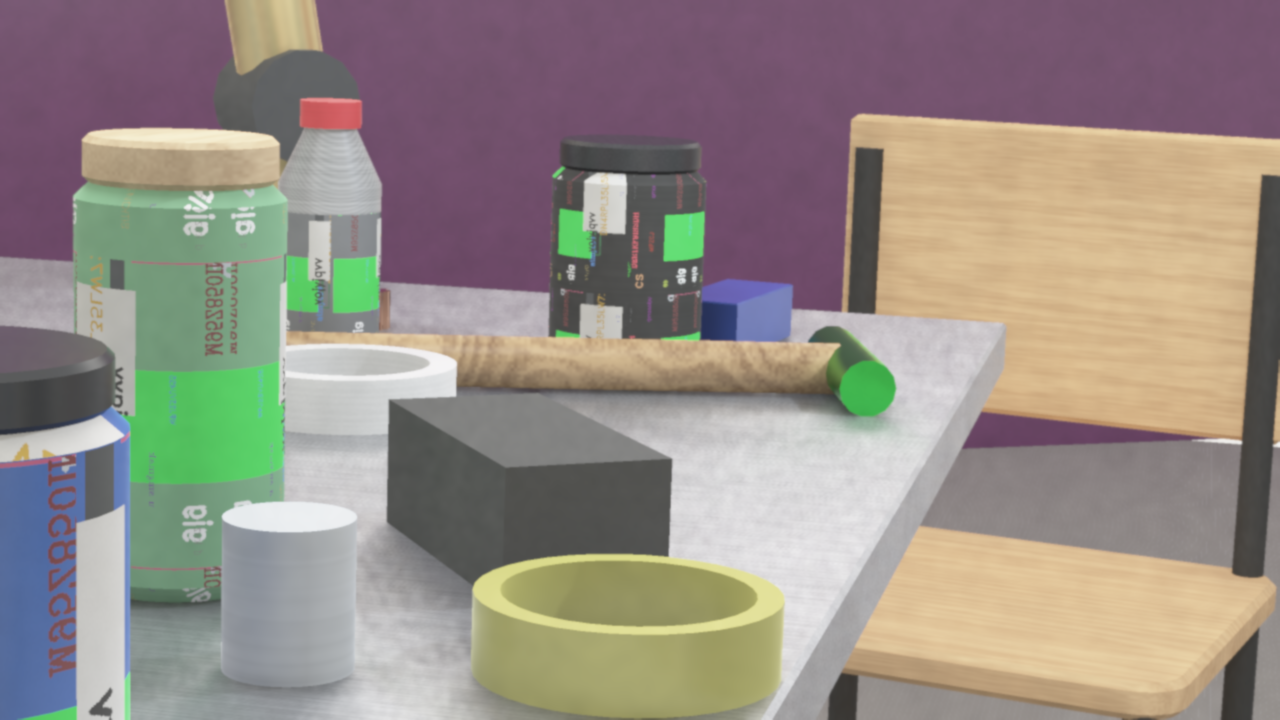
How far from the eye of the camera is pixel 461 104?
4.645 m

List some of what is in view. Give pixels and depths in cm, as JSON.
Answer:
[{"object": "bottle", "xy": [332, 223], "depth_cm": 119.3}]

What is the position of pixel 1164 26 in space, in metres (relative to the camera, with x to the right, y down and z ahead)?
(1.099, -0.699, 5.124)

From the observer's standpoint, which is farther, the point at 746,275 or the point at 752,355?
the point at 746,275

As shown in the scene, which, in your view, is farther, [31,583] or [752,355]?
[752,355]

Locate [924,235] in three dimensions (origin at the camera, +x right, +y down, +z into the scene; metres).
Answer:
(0.267, -0.117, 2.293)

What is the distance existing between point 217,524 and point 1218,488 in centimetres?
424.3

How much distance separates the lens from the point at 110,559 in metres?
0.600

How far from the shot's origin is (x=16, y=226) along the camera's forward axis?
4.406 meters

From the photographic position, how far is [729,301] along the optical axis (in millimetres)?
1302

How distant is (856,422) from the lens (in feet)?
3.714

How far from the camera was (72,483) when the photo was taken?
58.3 cm

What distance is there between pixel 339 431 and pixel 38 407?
48.5 centimetres

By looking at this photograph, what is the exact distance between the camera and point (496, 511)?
31.15 inches

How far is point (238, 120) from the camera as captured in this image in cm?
140.3

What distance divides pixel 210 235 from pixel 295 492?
0.207 metres

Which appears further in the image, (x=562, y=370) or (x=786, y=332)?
(x=786, y=332)

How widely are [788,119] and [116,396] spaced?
4161 mm
